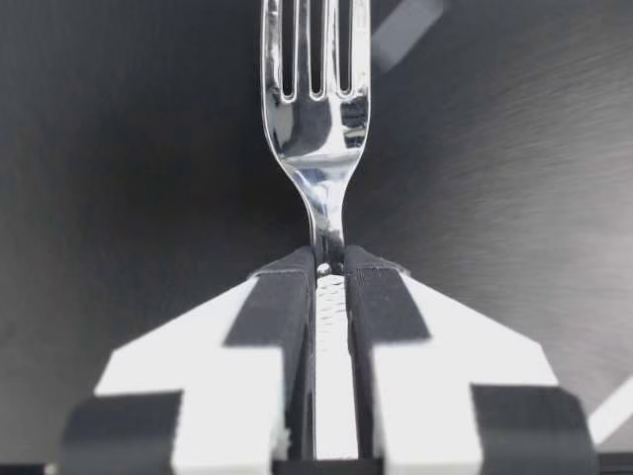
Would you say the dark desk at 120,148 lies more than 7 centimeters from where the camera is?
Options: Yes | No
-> Yes
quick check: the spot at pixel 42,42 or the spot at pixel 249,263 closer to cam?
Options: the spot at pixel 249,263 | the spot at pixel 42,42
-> the spot at pixel 42,42
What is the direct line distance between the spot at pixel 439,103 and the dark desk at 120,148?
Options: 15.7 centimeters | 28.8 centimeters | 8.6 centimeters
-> 8.6 centimeters
